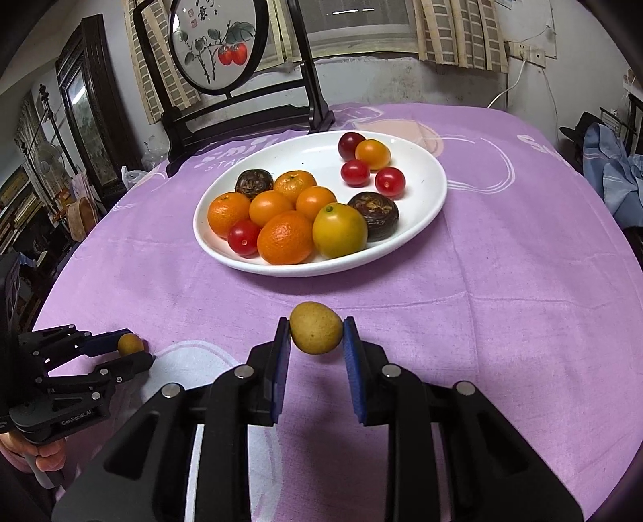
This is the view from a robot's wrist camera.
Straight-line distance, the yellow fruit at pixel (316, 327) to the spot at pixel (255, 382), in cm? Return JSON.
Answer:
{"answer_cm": 4.0}
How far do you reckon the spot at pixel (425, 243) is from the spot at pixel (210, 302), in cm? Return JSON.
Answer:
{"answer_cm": 18.1}
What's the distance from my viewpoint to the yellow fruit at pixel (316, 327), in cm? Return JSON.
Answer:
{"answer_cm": 10.7}
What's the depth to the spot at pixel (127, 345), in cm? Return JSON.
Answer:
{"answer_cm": 14.8}
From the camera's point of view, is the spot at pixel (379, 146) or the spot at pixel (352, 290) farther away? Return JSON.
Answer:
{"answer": "spot at pixel (379, 146)"}
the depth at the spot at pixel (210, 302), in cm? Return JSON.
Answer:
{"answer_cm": 18.8}
